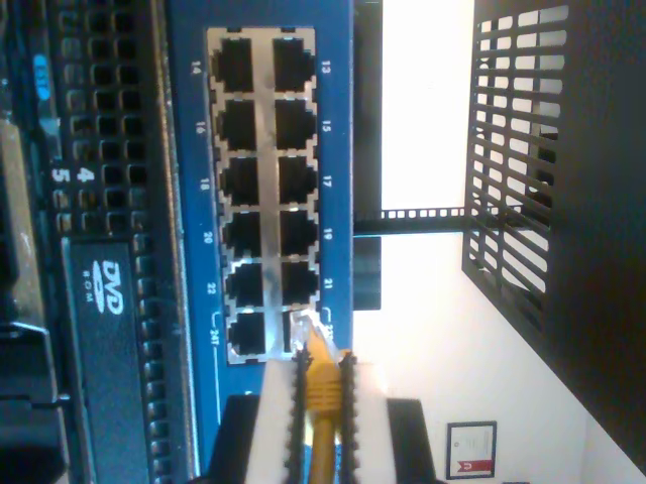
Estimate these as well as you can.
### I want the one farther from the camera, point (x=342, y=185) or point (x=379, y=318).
point (x=379, y=318)

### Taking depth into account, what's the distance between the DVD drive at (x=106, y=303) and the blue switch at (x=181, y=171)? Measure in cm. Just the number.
3.6

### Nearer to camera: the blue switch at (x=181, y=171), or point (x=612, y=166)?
blue switch at (x=181, y=171)

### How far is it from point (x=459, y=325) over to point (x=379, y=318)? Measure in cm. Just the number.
39.2

